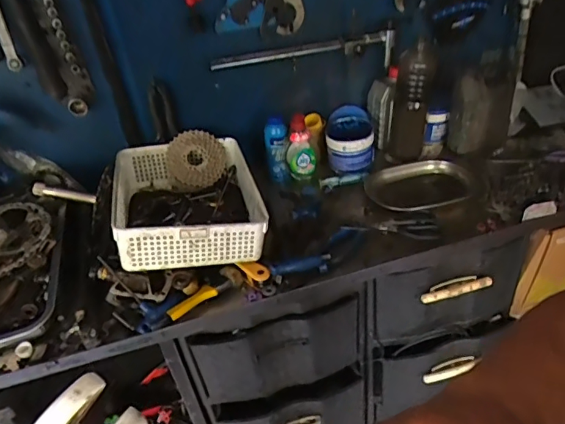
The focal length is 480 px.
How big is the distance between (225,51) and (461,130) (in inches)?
20.91

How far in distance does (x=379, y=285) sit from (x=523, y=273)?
0.361 metres

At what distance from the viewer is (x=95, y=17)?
0.829m

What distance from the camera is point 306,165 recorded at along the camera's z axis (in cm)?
100.0

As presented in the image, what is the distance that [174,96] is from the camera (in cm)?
94.8

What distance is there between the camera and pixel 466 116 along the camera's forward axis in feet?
3.373

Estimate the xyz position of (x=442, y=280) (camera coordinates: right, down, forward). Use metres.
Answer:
(0.296, 0.126, 0.886)

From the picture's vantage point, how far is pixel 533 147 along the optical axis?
3.335ft

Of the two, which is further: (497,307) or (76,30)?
(497,307)

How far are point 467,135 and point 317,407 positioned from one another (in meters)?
0.663

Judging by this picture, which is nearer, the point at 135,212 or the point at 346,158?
the point at 135,212

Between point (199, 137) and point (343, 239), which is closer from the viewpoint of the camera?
point (343, 239)

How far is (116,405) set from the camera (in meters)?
1.366

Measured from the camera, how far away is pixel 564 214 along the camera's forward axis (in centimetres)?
86.8

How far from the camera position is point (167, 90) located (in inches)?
37.01

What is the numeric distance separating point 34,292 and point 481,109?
897 millimetres

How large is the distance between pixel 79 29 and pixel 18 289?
0.453 m

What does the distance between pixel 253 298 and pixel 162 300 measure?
144mm

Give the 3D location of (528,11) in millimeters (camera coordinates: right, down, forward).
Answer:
(531, -431, 1033)

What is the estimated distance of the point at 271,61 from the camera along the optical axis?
97.7 centimetres

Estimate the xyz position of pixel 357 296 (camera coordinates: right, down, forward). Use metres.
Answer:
(0.131, 0.148, 0.840)
